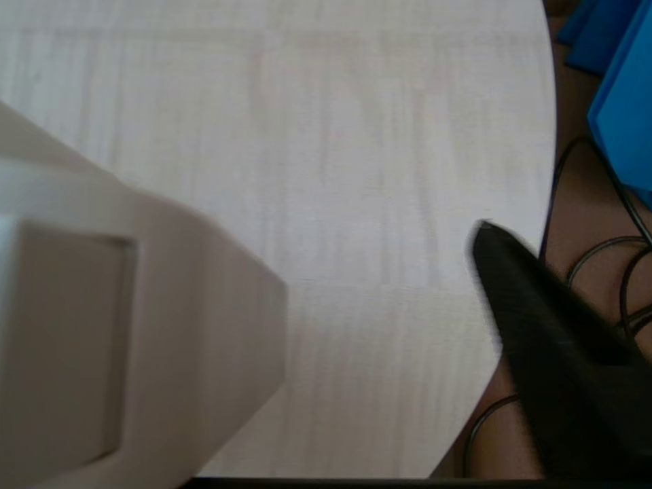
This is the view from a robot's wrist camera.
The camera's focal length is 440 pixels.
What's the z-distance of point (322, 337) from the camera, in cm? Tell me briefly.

Point (322, 337) is at a depth of 19.9 centimeters.

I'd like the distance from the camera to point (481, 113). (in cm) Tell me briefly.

Seen from the camera, point (481, 113) lies at a depth of 21.6 centimeters.

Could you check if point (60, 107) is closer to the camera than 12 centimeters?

no

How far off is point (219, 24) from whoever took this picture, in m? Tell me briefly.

From the lens, point (219, 24) is about 0.232 meters away.

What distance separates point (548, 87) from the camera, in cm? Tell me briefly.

Point (548, 87) is at a depth of 21.8 centimeters.

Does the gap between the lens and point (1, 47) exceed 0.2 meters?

yes

